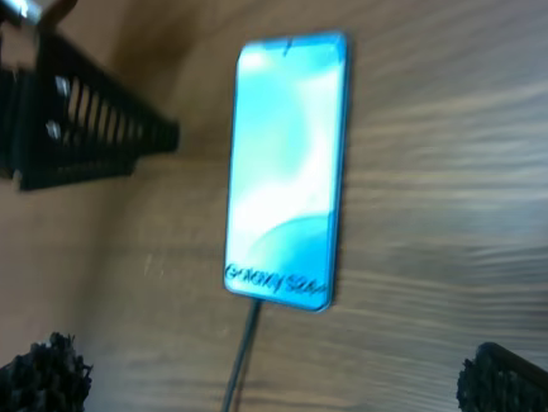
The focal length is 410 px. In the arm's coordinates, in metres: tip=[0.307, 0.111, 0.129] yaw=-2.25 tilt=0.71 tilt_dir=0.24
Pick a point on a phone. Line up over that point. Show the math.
Phone: at (292, 67)
Where the gripper would land: (435, 275)
Gap right in the image: about -0.081 m
Gap up in the image: about 0.116 m
Image right, in the arm's axes = (cos(yaw), sin(yaw)) = (cos(-2.25), sin(-2.25)) = (-0.628, -0.778)
Image up, in the arm's axes = (-sin(yaw), cos(yaw)) = (0.778, -0.628)
Move = gap right * image right + gap up * image up = -0.081 * (-0.628, -0.778) + 0.116 * (0.778, -0.628) = (0.141, -0.010) m
New position = tip + move = (0.307, 0.111) + (0.141, -0.010) = (0.448, 0.101) m
Length of the move = sqrt(0.141^2 + (-0.010)^2) = 0.141 m
Lined up before the move (within 0.02 m)? 0.141 >= 0.02, so no
